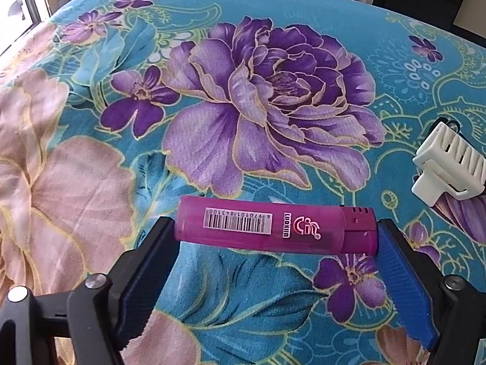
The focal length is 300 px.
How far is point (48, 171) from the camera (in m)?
0.17
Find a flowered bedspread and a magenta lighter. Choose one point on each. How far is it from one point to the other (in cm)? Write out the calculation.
Flowered bedspread: at (24, 186), depth ≈ 16.4 cm
Magenta lighter: at (277, 225), depth ≈ 10.6 cm
Difference in the image plane ≈ 18.7 cm
Depth difference = 16.4 − 10.6 = 5.8 cm
Straight-line distance = √(difference in the image plane² + depth difference²) = √(18.7² + 5.8²) = 19.6 cm
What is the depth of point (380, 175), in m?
0.21
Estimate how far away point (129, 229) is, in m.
0.16
